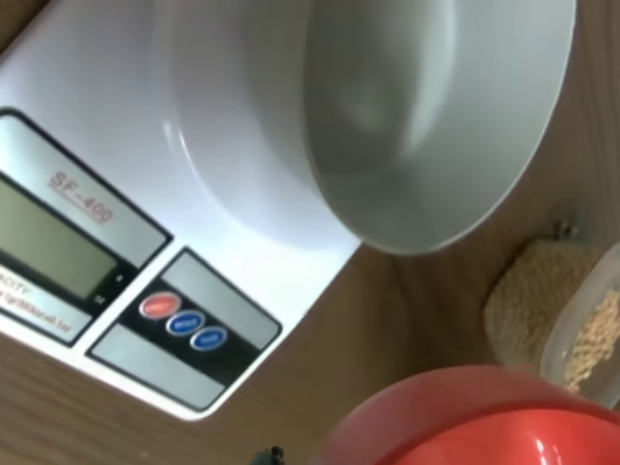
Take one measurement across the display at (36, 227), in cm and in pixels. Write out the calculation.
Real size ≈ 1.8 cm
Edge pixels: (16, 257), (47, 211)
Apparent size = √((47 - 16)² + (257 - 211)²) = 55 px
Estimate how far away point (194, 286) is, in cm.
20.9
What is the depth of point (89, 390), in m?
0.222
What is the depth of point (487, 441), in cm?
10.0
